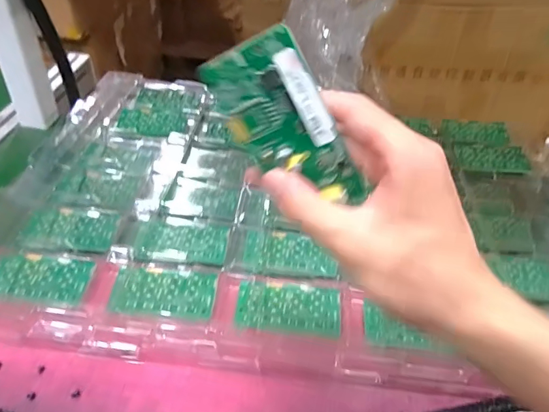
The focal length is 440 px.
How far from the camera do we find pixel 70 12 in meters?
1.064

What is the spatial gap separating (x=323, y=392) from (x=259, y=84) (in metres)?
0.251

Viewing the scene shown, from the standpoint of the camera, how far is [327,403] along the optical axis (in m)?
0.346

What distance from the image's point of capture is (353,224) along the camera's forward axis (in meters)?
0.207

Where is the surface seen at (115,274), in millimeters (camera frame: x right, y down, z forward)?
(-151, 66, 422)

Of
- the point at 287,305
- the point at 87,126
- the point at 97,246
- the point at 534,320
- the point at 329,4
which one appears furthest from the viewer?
the point at 329,4

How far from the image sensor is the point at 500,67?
2.883ft

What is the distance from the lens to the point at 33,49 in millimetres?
571

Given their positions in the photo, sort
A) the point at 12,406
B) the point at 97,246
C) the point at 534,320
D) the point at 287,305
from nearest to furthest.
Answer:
the point at 534,320 → the point at 12,406 → the point at 287,305 → the point at 97,246

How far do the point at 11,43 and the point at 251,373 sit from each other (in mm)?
489

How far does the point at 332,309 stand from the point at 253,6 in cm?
229.0

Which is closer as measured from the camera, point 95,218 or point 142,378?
point 142,378

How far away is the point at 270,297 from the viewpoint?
16.20 inches

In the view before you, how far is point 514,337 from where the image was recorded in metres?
0.186

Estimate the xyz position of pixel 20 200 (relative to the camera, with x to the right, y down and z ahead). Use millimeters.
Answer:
(-272, -6, 475)

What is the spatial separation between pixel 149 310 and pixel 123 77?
1.385 feet

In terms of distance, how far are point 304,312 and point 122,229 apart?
0.211 m

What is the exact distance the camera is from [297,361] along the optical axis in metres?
0.365

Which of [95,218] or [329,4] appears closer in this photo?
[95,218]

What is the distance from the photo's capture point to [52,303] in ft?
1.296

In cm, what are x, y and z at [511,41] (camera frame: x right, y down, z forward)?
(45.4, -31.5, 84.9)

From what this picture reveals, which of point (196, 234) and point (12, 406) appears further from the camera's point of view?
point (196, 234)

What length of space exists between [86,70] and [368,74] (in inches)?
21.42
